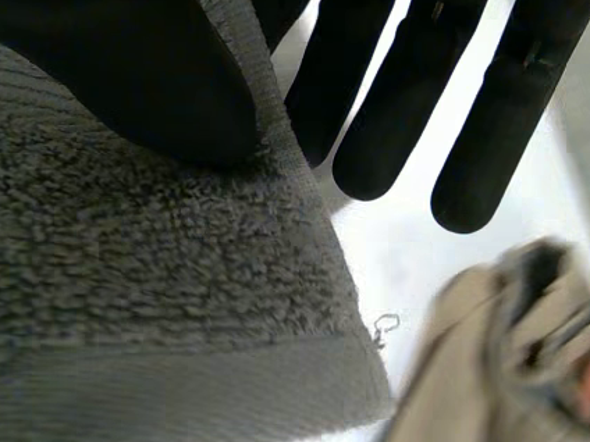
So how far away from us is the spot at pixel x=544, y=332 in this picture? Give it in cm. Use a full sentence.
The range from the camera to the spot at pixel x=544, y=332 is 28.6 cm.

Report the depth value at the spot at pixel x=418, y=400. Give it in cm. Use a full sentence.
The spot at pixel x=418, y=400 has a depth from the camera of 24.8 cm.

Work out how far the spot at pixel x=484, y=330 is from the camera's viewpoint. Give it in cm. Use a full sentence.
The camera is separated from the spot at pixel x=484, y=330 by 27.8 cm.

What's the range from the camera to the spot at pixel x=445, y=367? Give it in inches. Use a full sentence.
The spot at pixel x=445, y=367 appears at a camera distance of 10.1 in.

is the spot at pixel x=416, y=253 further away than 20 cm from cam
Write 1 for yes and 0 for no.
1

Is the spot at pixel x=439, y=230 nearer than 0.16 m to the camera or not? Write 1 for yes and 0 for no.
0

